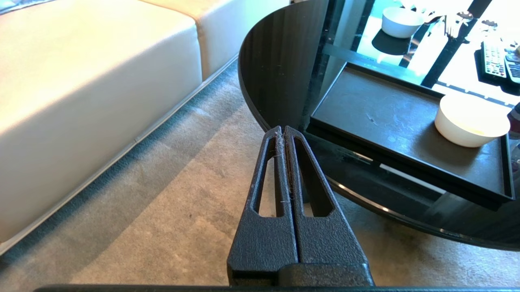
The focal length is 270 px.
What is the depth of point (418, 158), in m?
0.48
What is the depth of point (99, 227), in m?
0.83
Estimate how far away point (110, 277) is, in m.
0.74
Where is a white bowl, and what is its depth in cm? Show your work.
Location: (403, 20)
Endpoints: (382, 19), (420, 26)
Span in the image = sqrt((420 - 382)**2 + (26 - 19)**2) = 39 px
Physical span ~ 10.9 cm
Distance from the camera = focal length * physical span / span in the image = 270 * 10.9 / 39 = 75.5 cm
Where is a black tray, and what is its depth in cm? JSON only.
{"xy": [372, 116], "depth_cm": 55.1}
